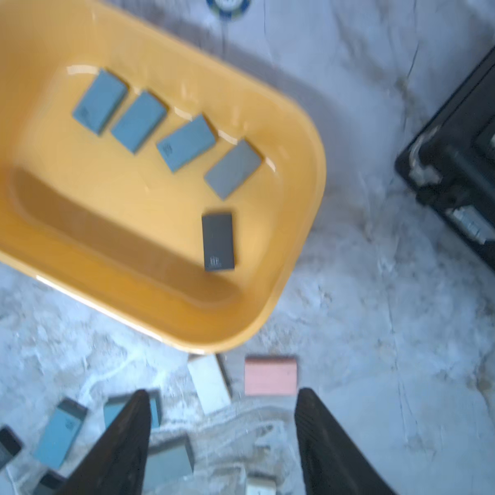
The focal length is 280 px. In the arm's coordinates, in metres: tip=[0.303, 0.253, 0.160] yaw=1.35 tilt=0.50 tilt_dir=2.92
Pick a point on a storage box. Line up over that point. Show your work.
Storage box: pixel (113, 313)
Where the gripper would land: (226, 334)
Gap right in the picture ≈ -0.071 m
Gap up in the picture ≈ 0.014 m
Picture right, in the arm's axes = (cos(yaw), sin(yaw)) = (cos(1.35), sin(1.35)) = (0.219, 0.976)
Picture up, in the arm's axes = (-sin(yaw), cos(yaw)) = (-0.976, 0.219)
Move = gap right * picture right + gap up * picture up = -0.071 * (0.219, 0.976) + 0.014 * (-0.976, 0.219) = (-0.029, -0.066) m
New position = tip + move = (0.303, 0.253) + (-0.029, -0.066) = (0.274, 0.187) m
Length of the move = sqrt((-0.029)^2 + (-0.066)^2) = 0.072 m
Lined up before the move (within 0.02 m)? 0.072 >= 0.02, so no
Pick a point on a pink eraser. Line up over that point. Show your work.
Pink eraser: pixel (271, 375)
Where the gripper would land: (226, 334)
Gap right in the picture ≈ 0.039 m
Gap up in the picture ≈ -0.046 m
Picture right, in the arm's axes = (cos(yaw), sin(yaw)) = (cos(1.35), sin(1.35)) = (0.219, 0.976)
Picture up, in the arm's axes = (-sin(yaw), cos(yaw)) = (-0.976, 0.219)
Move = gap right * picture right + gap up * picture up = 0.039 * (0.219, 0.976) + (-0.046) * (-0.976, 0.219) = (0.053, 0.028) m
New position = tip + move = (0.303, 0.253) + (0.053, 0.028) = (0.356, 0.281) m
Length of the move = sqrt(0.053^2 + 0.028^2) = 0.060 m
Lined up before the move (within 0.02 m)? 0.060 >= 0.02, so no
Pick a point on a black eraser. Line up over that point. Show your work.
Black eraser: pixel (218, 241)
Where the gripper would land: (226, 334)
Gap right in the picture ≈ -0.006 m
Gap up in the picture ≈ 0.058 m
Picture right, in the arm's axes = (cos(yaw), sin(yaw)) = (cos(1.35), sin(1.35)) = (0.219, 0.976)
Picture up, in the arm's axes = (-sin(yaw), cos(yaw)) = (-0.976, 0.219)
Move = gap right * picture right + gap up * picture up = -0.006 * (0.219, 0.976) + 0.058 * (-0.976, 0.219) = (-0.058, 0.007) m
New position = tip + move = (0.303, 0.253) + (-0.058, 0.007) = (0.245, 0.260) m
Length of the move = sqrt((-0.058)^2 + 0.007^2) = 0.058 m
Lined up before the move (within 0.02 m)? 0.058 >= 0.02, so no
